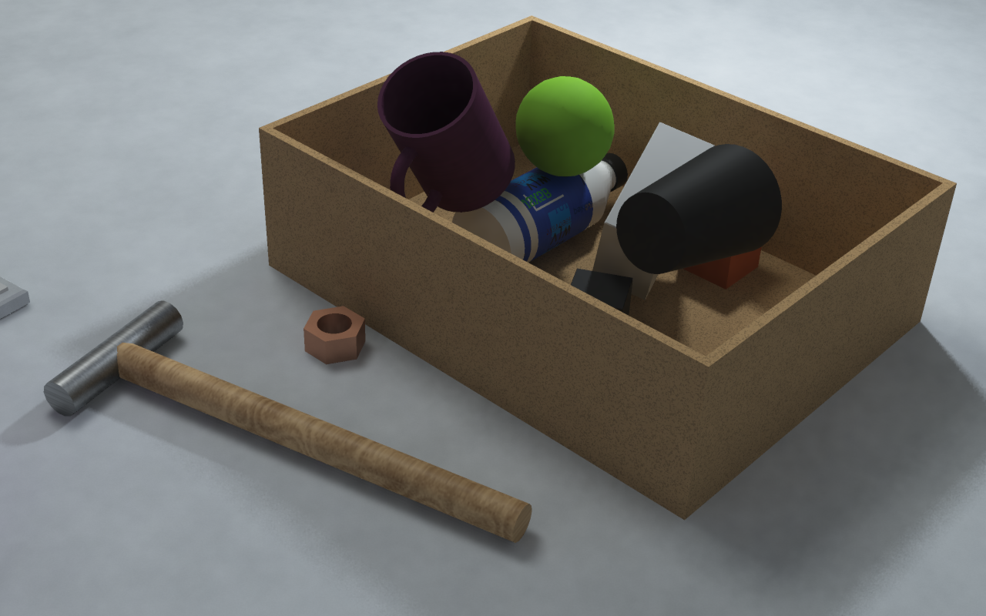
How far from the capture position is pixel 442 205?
40.09 inches

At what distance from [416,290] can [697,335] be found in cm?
21.4

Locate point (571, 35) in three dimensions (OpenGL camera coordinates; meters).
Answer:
(0.066, 0.229, -1.142)

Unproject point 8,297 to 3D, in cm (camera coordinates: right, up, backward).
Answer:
(-35.2, 0.8, -98.8)

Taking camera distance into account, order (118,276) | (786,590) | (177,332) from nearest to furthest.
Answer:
(786,590) → (177,332) → (118,276)

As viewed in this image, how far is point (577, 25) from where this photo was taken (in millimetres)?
1456

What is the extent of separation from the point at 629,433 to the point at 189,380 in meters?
0.292

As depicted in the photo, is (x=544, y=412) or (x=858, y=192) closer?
(x=544, y=412)

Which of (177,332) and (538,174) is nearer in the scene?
(177,332)

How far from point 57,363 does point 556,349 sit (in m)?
0.356

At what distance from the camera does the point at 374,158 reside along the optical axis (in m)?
1.088

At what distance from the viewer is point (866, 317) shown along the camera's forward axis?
0.934m

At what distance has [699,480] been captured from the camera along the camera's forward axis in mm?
832

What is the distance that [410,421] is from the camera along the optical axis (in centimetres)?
91.0

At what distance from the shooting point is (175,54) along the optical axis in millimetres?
1364

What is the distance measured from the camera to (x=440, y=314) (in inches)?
36.60

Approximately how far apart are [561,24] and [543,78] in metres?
0.293
